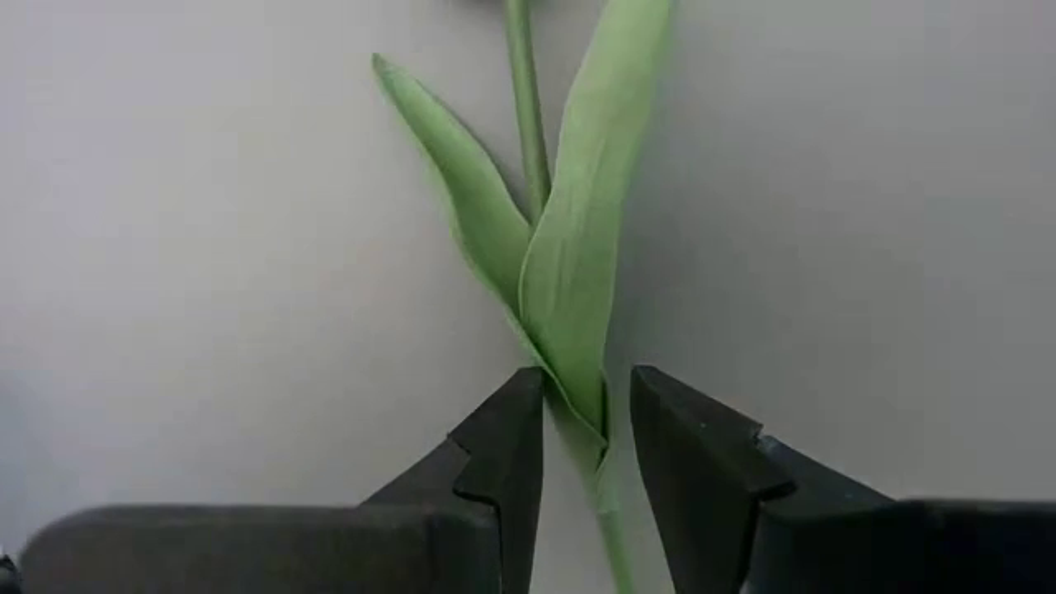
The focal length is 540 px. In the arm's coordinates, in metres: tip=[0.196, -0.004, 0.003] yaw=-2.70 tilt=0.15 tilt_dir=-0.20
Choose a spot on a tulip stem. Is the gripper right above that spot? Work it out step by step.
Tulip stem: at (581, 444)
Going straight down, the gripper lands at: (582, 384)
Offset right in the picture ≈ 0.000 m
Offset up in the picture ≈ -0.018 m
Picture right, in the arm's axes = (cos(yaw), sin(yaw)) = (cos(-2.70), sin(-2.70)) = (-0.904, -0.427)
Picture up, in the arm's axes = (-sin(yaw), cos(yaw)) = (0.427, -0.904)
Move = offset right * picture right + offset up * picture up = 0.000 * (-0.904, -0.427) + (-0.018) * (0.427, -0.904) = (-0.008, 0.016) m
New position = tip + move = (0.196, -0.004) + (-0.008, 0.016) = (0.188, 0.012) m
Length of the move = sqrt((-0.008)^2 + 0.016^2) = 0.018 m
Lined up (within 0.02 m)? 0.018 < 0.02, so yes
